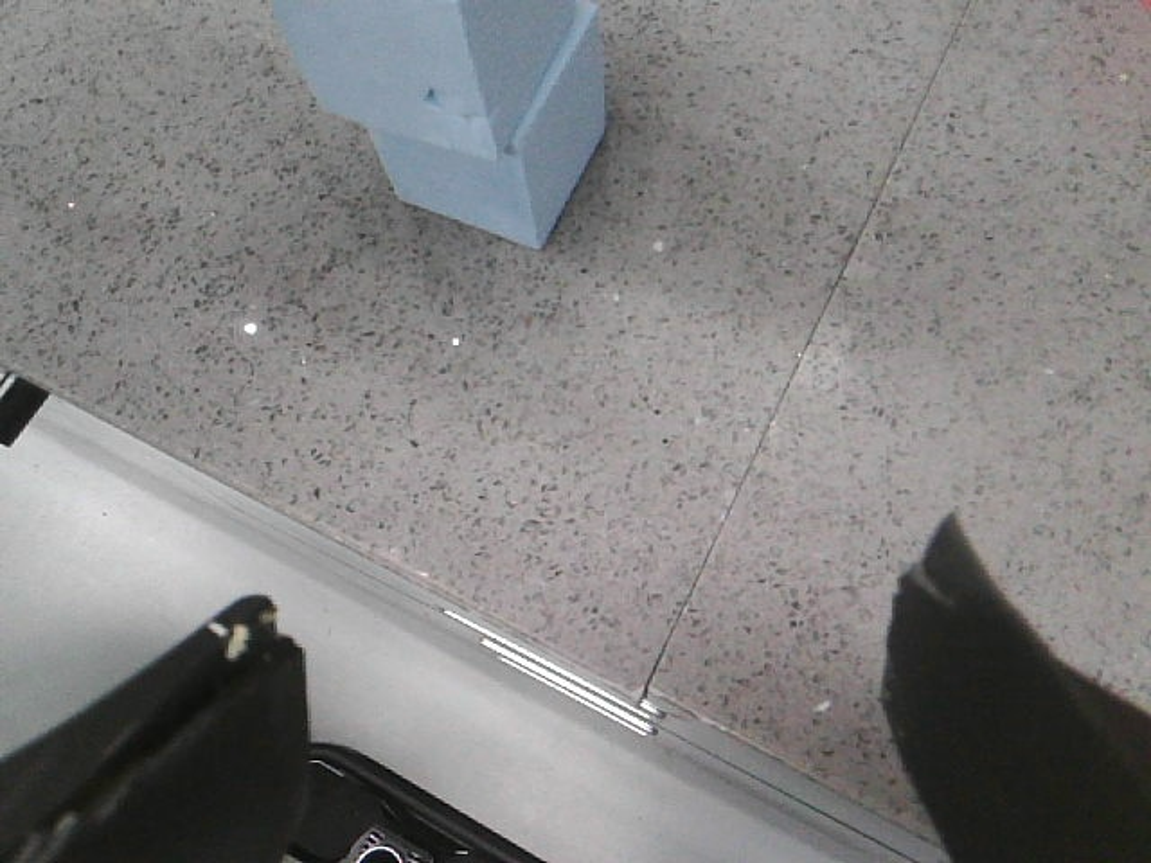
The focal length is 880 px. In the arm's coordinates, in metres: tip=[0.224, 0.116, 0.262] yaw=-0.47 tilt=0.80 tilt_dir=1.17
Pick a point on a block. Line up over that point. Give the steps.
Block: pixel (513, 196)
Where the gripper would land: (662, 811)
Offset right in the image ≈ -0.030 m
Offset up in the image ≈ 0.168 m
Image right, in the arm's axes = (cos(yaw), sin(yaw)) = (cos(-0.47), sin(-0.47)) = (0.892, -0.453)
Image up, in the arm's axes = (-sin(yaw), cos(yaw)) = (0.453, 0.892)
Move = offset right × image right + offset up × image up = -0.030 × (0.892, -0.453) + 0.168 × (0.453, 0.892) = (0.049, 0.163) m
New position = tip + move = (0.224, 0.116) + (0.049, 0.163) = (0.273, 0.279) m
Length of the move = √(0.049² + 0.163²) = 0.170 m
Lined up already (within 0.02 m)? 0.170 ≥ 0.02, so no
